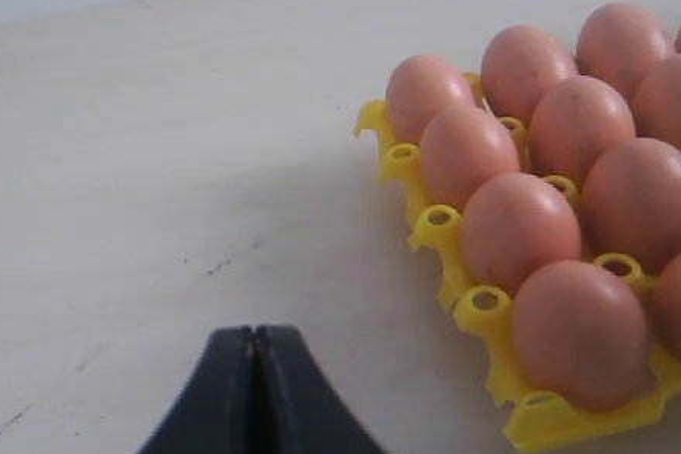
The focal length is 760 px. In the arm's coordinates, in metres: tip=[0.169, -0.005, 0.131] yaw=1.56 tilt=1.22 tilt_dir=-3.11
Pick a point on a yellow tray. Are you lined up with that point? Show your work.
Yellow tray: at (544, 422)
Where the gripper would land, going straight down: below the image
Offset right in the image ≈ 0.078 m
Offset up in the image ≈ 0.064 m
Image right, in the arm's axes = (cos(yaw), sin(yaw)) = (cos(1.56), sin(1.56)) = (0.011, 1.000)
Image up, in the arm's axes = (-sin(yaw), cos(yaw)) = (-1.000, 0.011)
Move = offset right × image right + offset up × image up = 0.078 × (0.011, 1.000) + 0.064 × (-1.000, 0.011) = (-0.063, 0.079) m
Goal = tip + move = (0.169, -0.005) + (-0.063, 0.079) = (0.106, 0.074) m
Length of the move = √((-0.063)² + 0.079²) = 0.101 m
Lined up (within 0.02 m)? 0.101 ≥ 0.02, so no
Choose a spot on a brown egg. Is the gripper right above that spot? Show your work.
Brown egg: at (643, 206)
Where the gripper would land, going straight down: below the image
Offset right in the image ≈ 0.126 m
Offset up in the image ≈ 0.125 m
Image right, in the arm's axes = (cos(yaw), sin(yaw)) = (cos(1.56), sin(1.56)) = (0.011, 1.000)
Image up, in the arm's axes = (-sin(yaw), cos(yaw)) = (-1.000, 0.011)
Move = offset right × image right + offset up × image up = 0.126 × (0.011, 1.000) + 0.125 × (-1.000, 0.011) = (-0.124, 0.127) m
Goal = tip + move = (0.169, -0.005) + (-0.124, 0.127) = (0.045, 0.122) m
Length of the move = √((-0.124)² + 0.127²) = 0.177 m
Lined up (within 0.02 m)? 0.177 ≥ 0.02, so no
